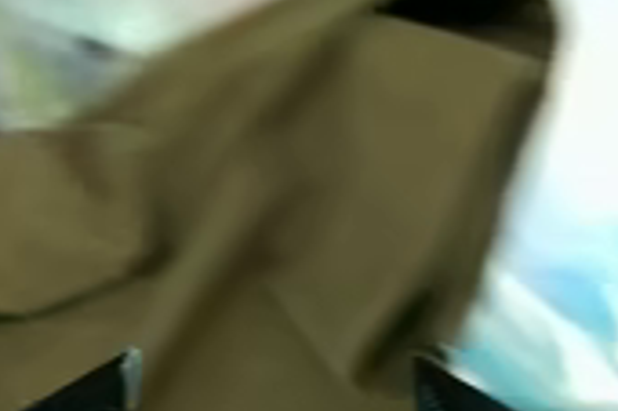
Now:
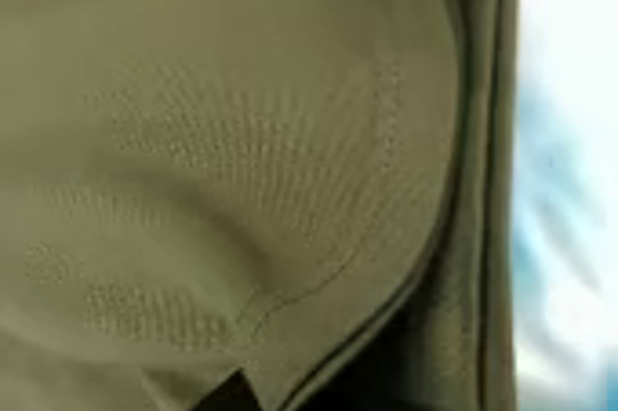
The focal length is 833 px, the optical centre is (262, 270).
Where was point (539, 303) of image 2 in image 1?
out of view
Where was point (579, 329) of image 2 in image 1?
out of view
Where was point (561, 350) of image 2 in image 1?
out of view
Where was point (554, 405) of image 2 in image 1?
out of view
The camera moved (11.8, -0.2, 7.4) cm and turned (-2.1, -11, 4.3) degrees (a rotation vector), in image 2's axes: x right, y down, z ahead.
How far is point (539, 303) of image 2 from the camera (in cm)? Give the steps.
Same point in image 1: out of view, so can't triangulate
Estimated depth ≈ 18.2 cm
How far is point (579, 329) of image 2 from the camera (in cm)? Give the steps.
Same point in image 1: out of view, so can't triangulate
Estimated depth ≈ 17.6 cm
